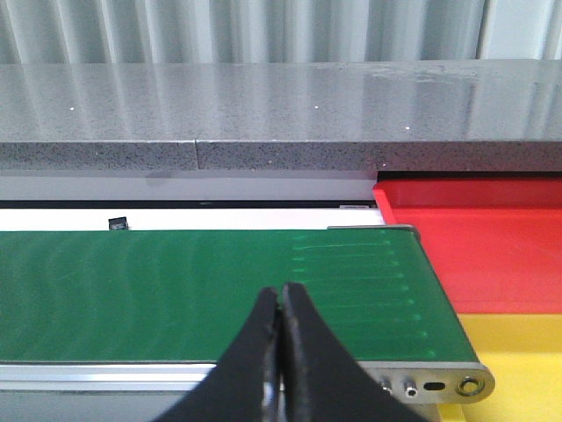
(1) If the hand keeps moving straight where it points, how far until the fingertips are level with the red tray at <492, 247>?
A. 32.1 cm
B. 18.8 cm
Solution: A.
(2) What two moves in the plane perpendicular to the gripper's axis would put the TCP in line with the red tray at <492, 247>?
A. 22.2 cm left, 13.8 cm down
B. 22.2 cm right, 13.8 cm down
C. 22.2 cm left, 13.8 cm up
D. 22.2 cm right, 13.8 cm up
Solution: B.
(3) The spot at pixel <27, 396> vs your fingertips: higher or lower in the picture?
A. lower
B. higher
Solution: A.
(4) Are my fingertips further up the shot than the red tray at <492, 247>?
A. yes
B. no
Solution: B.
